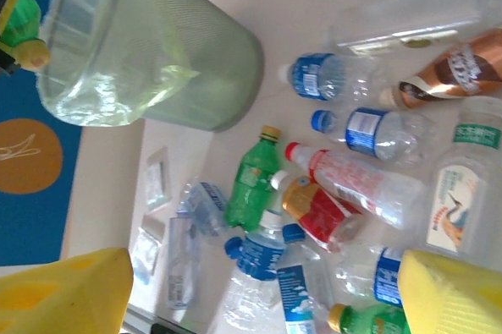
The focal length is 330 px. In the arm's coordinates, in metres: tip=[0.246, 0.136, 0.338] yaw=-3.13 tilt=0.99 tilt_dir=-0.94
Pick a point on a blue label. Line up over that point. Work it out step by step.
Blue label: at (365, 120)
Where the gripper would land: (468, 250)
Gap right in the picture ≈ -0.083 m
Gap up in the picture ≈ 0.142 m
Picture right, in the arm's axes = (cos(yaw), sin(yaw)) = (cos(-3.13), sin(-3.13)) = (-1.000, -0.012)
Picture up, in the arm's axes = (-sin(yaw), cos(yaw)) = (0.012, -1.000)
Move = gap right * picture right + gap up * picture up = -0.083 * (-1.000, -0.012) + 0.142 * (0.012, -1.000) = (0.085, -0.141) m
New position = tip + move = (0.246, 0.136) + (0.085, -0.141) = (0.331, -0.005) m
Distance to move = sqrt(0.085^2 + (-0.141)^2) = 0.165 m
Already lined up (within 0.02 m)? 0.165 >= 0.02, so no
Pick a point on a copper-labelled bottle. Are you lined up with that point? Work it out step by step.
Copper-labelled bottle: at (496, 59)
Where the gripper would land: (468, 250)
Gap right in the picture ≈ 0.048 m
Gap up in the picture ≈ 0.168 m
Picture right, in the arm's axes = (cos(yaw), sin(yaw)) = (cos(-3.13), sin(-3.13)) = (-1.000, -0.012)
Picture up, in the arm's axes = (-sin(yaw), cos(yaw)) = (0.012, -1.000)
Move = gap right * picture right + gap up * picture up = 0.048 * (-1.000, -0.012) + 0.168 * (0.012, -1.000) = (-0.046, -0.169) m
New position = tip + move = (0.246, 0.136) + (-0.046, -0.169) = (0.200, -0.033) m
Distance to move = sqrt((-0.046)^2 + (-0.169)^2) = 0.175 m
Lined up (within 0.02 m)? 0.175 >= 0.02, so no
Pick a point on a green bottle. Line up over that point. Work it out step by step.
Green bottle: at (251, 192)
Where the gripper would land: (468, 250)
Gap right in the picture ≈ -0.268 m
Gap up in the picture ≈ 0.077 m
Picture right, in the arm's axes = (cos(yaw), sin(yaw)) = (cos(-3.13), sin(-3.13)) = (-1.000, -0.012)
Picture up, in the arm's axes = (-sin(yaw), cos(yaw)) = (0.012, -1.000)
Move = gap right * picture right + gap up * picture up = -0.268 * (-1.000, -0.012) + 0.077 * (0.012, -1.000) = (0.269, -0.074) m
New position = tip + move = (0.246, 0.136) + (0.269, -0.074) = (0.515, 0.062) m
Distance to move = sqrt(0.269^2 + (-0.074)^2) = 0.279 m
Already lined up (within 0.02 m)? 0.279 >= 0.02, so no
